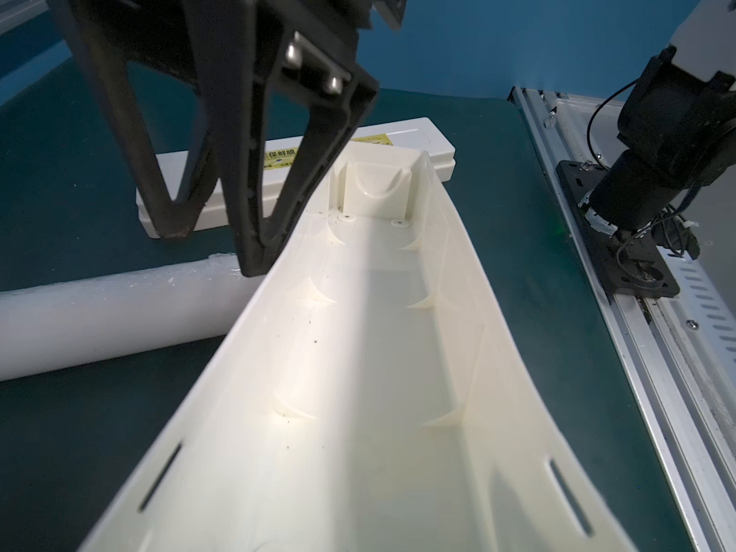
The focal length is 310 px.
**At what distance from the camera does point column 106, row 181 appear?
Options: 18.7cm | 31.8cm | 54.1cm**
31.8cm

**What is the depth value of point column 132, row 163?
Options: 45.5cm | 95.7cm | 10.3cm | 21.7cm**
10.3cm

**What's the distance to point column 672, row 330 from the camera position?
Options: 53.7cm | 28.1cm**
28.1cm

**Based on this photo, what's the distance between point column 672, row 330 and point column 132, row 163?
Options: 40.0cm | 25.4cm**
40.0cm

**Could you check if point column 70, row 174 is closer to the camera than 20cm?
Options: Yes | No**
No

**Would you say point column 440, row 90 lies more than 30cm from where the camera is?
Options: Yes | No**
Yes

